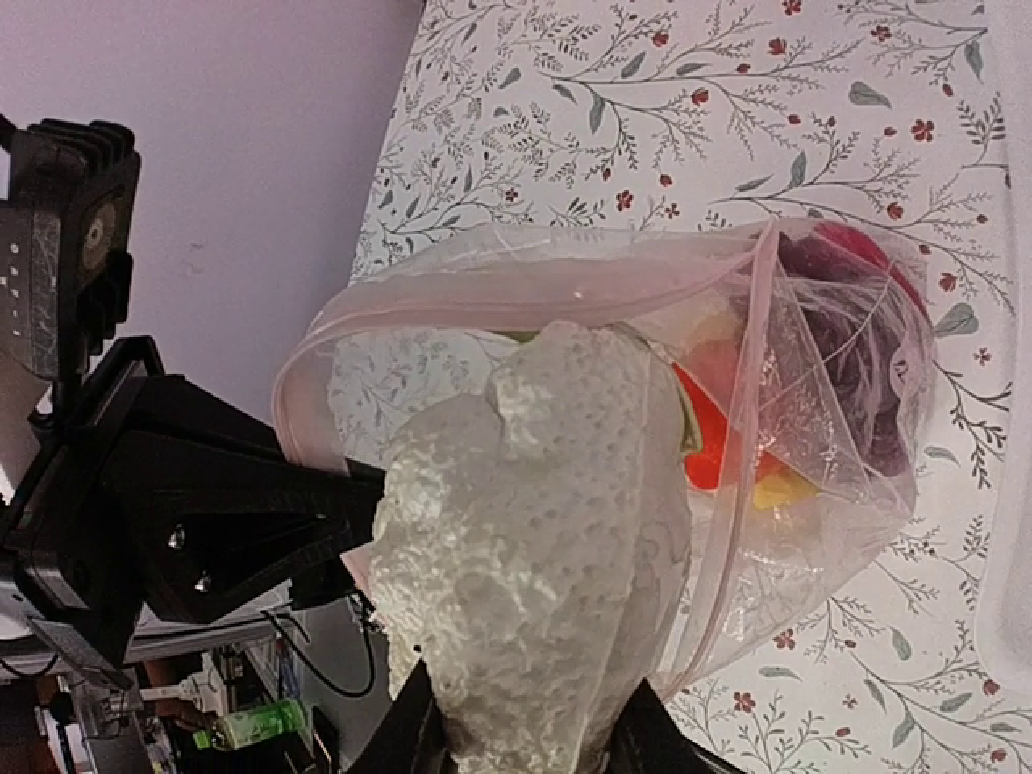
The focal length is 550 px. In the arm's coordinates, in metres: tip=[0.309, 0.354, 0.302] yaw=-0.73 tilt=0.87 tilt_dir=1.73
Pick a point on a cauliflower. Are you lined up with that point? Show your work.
Cauliflower: at (532, 550)
Going straight down, the gripper lands at: (837, 479)
Error right in the picture: about 0.014 m (measured in the arm's xy plane; from this camera angle, the point appears left of the landing spot)
Error up in the picture: about 0.028 m (measured in the arm's xy plane; from this camera angle, the point appears below the landing spot)
Picture right, in the arm's axes = (cos(yaw), sin(yaw)) = (cos(-0.73), sin(-0.73)) = (0.745, -0.667)
Picture up, in the arm's axes = (-sin(yaw), cos(yaw)) = (0.667, 0.745)
Move = error right * picture right + error up * picture up = 0.014 * (0.745, -0.667) + 0.028 * (0.667, 0.745) = (0.029, 0.012) m
Target = tip + move = (0.309, 0.354) + (0.029, 0.012) = (0.338, 0.366) m
Length of the move = sqrt(0.029^2 + 0.012^2) = 0.031 m
Lined up (within 0.02 m)? 0.031 >= 0.02, so no
